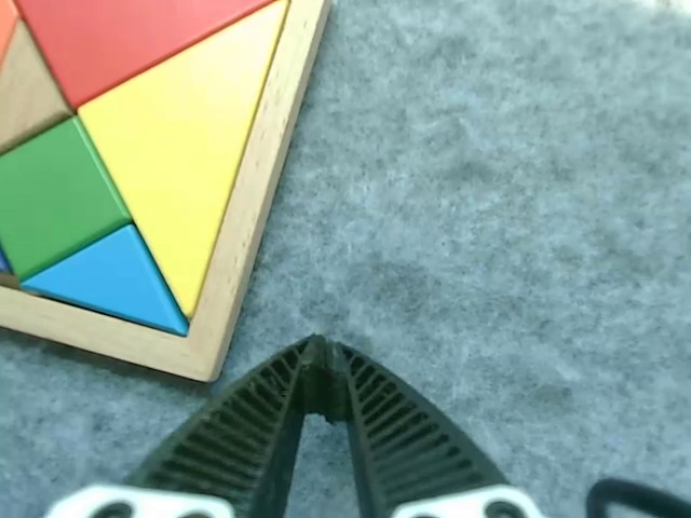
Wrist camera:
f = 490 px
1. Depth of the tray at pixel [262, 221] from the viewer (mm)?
about 133 millimetres
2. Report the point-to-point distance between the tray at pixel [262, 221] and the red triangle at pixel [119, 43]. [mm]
about 64 millimetres
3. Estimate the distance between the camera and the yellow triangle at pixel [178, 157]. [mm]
about 131 millimetres
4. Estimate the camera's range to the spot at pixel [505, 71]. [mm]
about 142 millimetres
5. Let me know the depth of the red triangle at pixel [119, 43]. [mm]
about 135 millimetres
